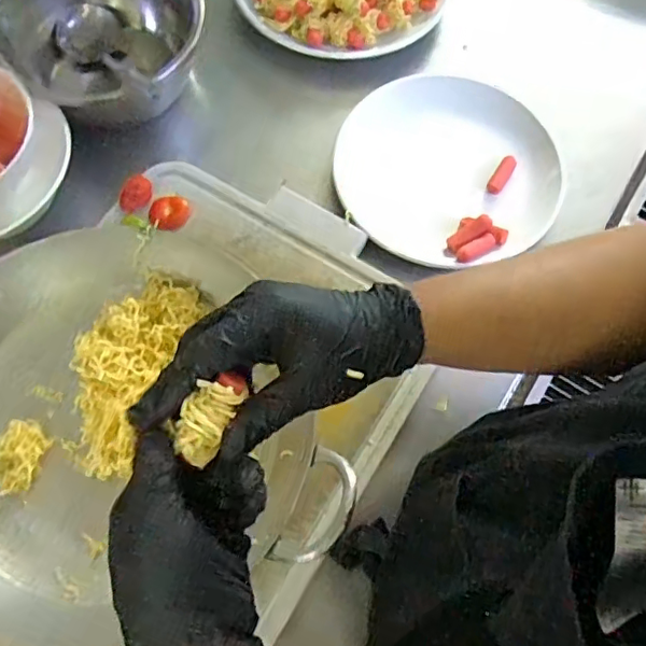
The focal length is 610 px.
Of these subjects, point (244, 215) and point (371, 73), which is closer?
point (244, 215)

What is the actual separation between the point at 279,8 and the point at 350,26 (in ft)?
0.28

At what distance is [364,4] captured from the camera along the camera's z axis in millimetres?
680

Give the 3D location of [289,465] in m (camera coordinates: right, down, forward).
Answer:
(-0.027, 0.114, 0.482)

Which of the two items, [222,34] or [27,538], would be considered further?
[222,34]

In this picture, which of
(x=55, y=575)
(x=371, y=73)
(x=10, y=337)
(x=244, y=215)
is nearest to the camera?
(x=55, y=575)

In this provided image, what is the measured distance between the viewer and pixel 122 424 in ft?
1.58

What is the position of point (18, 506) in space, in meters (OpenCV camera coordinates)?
(-0.244, 0.147, 0.485)

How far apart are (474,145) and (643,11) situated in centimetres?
54.5

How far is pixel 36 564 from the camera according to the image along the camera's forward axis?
1.520ft

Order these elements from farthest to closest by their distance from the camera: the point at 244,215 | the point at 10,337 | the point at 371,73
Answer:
the point at 371,73, the point at 244,215, the point at 10,337

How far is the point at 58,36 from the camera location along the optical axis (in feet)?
2.25

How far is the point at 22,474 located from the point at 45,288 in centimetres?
16.1

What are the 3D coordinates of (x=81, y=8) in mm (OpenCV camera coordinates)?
(-272, -355, 683)

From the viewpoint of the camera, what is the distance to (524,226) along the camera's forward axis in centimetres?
60.3

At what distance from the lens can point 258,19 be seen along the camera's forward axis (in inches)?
27.42

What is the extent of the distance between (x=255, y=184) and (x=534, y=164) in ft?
1.06

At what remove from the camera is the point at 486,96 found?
2.134ft

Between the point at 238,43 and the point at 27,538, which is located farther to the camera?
the point at 238,43

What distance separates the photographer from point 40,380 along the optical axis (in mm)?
552

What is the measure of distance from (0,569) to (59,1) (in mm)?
584

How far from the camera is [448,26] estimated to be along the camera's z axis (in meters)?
0.73
